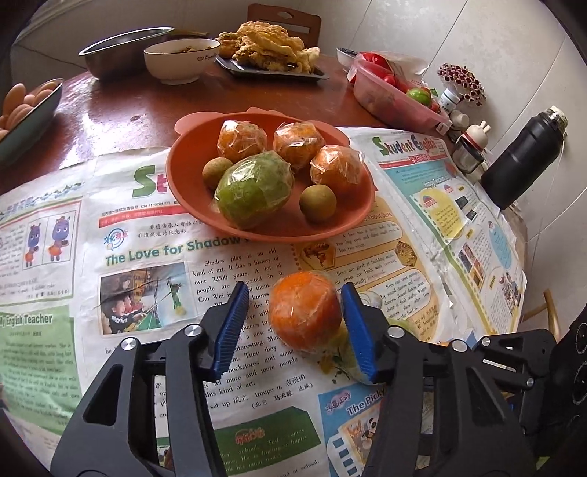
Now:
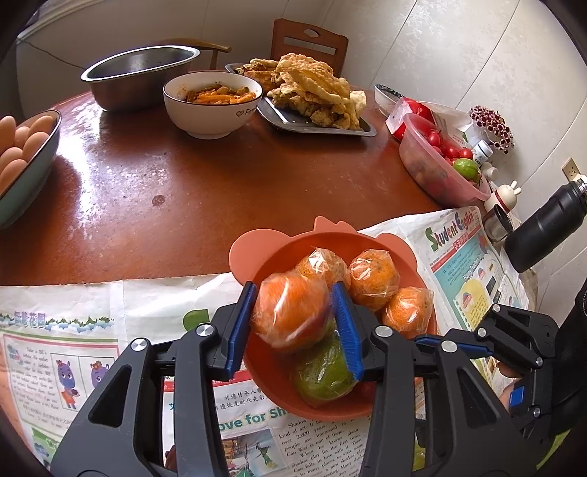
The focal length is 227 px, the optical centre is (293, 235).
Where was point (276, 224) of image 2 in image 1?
hidden
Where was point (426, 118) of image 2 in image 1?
[381, 66]
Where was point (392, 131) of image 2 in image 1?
[349, 80]
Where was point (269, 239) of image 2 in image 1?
[205, 115]
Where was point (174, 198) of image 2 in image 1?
[146, 115]
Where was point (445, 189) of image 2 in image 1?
[397, 113]
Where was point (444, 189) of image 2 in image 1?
[396, 113]
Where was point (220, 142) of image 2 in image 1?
[187, 85]
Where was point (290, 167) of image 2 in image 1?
[242, 95]
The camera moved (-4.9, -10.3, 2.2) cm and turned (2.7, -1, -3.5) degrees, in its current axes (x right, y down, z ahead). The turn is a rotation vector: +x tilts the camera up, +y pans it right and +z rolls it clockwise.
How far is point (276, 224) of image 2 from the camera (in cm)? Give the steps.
Match in image 1: hidden, so can't triangulate
Depth ≈ 19.5 cm
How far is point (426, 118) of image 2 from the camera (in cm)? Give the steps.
Match in image 1: (381, 66)
Lens distortion: too large to triangulate
Depth ≈ 36.1 cm
